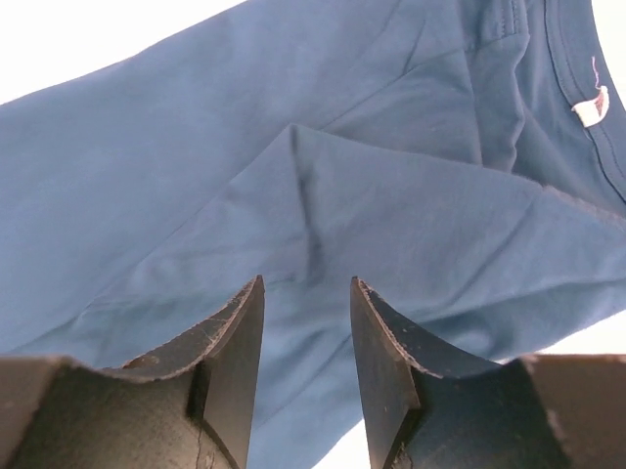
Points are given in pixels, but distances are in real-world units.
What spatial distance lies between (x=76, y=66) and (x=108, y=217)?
0.306ft

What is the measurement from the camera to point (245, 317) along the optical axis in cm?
10.6

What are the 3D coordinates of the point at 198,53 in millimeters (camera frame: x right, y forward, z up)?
(-67, 226, 108)

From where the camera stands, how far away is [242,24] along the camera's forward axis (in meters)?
0.226

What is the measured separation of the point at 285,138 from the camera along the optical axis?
0.223 metres

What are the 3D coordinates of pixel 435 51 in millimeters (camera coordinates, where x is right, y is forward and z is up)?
(73, 223, 108)

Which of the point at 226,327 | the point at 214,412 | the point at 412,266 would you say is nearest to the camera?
the point at 214,412

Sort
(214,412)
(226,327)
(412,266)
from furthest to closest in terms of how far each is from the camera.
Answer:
(412,266)
(226,327)
(214,412)

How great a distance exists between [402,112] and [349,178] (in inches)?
1.98

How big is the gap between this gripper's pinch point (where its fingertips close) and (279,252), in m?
0.075

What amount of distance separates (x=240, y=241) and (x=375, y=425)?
146 mm

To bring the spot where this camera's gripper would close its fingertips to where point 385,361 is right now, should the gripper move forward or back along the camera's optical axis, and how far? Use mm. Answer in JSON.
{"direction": "back", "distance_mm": 70}

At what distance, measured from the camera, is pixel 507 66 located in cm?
22.1

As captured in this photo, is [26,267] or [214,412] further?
[26,267]

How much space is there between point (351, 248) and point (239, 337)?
13.0cm

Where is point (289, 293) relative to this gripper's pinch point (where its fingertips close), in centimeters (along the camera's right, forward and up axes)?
(-1.1, 7.1, -1.3)

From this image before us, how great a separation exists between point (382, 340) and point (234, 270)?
14.7 cm

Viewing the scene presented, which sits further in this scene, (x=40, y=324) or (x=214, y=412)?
(x=40, y=324)

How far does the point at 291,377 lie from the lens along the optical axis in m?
0.218

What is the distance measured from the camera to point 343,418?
0.217 m

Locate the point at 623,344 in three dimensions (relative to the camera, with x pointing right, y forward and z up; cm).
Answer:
(17.9, 21.6, -6.2)

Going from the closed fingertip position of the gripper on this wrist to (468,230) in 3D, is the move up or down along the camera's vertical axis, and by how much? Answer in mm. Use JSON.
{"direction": "up", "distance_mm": 23}

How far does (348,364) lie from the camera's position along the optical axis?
0.218 m

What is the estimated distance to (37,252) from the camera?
222mm

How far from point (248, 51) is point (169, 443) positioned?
8.64 inches

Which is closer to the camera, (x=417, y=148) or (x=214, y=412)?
(x=214, y=412)

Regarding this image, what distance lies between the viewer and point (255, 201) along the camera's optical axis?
0.728 ft
